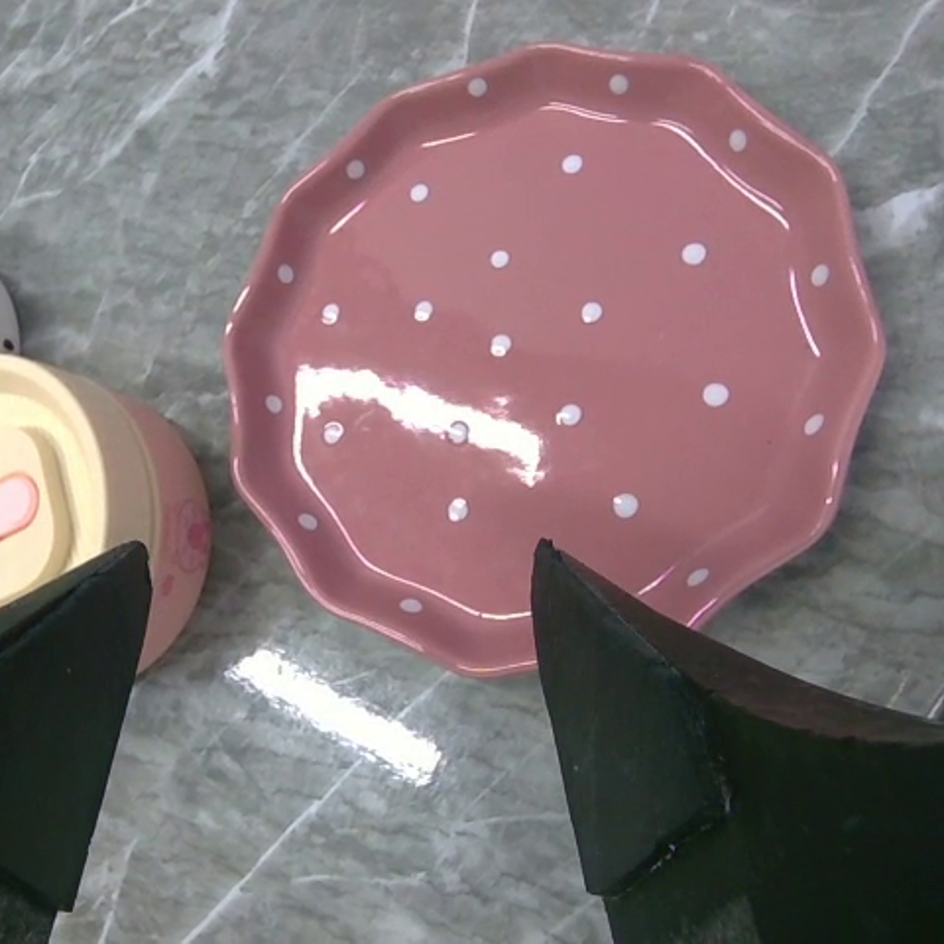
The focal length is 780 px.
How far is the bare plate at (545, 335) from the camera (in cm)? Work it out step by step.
True size ≈ 19.1 cm
Opposite edges: (233, 437), (864, 270)
Size in the image = sqrt((864 - 233)^2 + (437 - 270)^2) = 653 px
Depth = focal length * true size / size in the image = 780 * 19.1 / 653 = 22.8 cm
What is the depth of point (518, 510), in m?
0.239
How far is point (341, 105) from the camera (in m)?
0.298
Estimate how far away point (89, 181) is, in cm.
34.0
